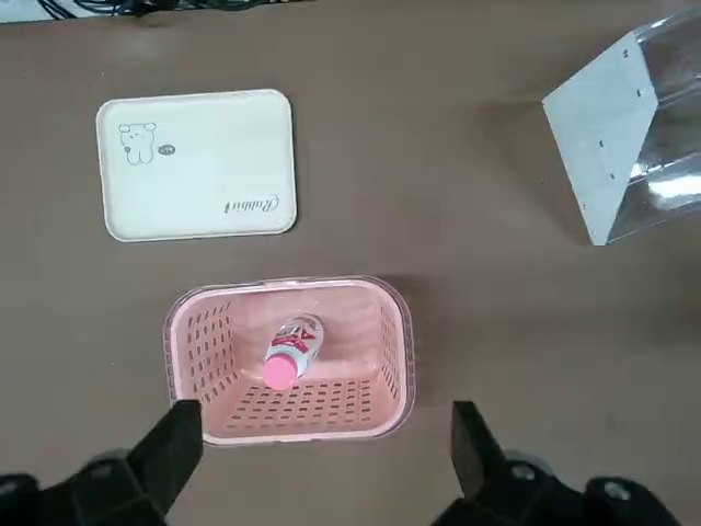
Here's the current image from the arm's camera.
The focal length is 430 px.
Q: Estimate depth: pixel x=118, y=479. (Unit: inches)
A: Approx. 3.7 inches.
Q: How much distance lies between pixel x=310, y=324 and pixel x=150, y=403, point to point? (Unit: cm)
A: Approx. 31.2 centimetres.
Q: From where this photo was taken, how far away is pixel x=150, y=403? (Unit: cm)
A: Approx. 69.4 centimetres.
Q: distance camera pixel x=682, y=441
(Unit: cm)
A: Approx. 67.1 centimetres.
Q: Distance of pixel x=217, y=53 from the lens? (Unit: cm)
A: Approx. 65.8 centimetres.
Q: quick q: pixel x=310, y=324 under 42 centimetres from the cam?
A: No.
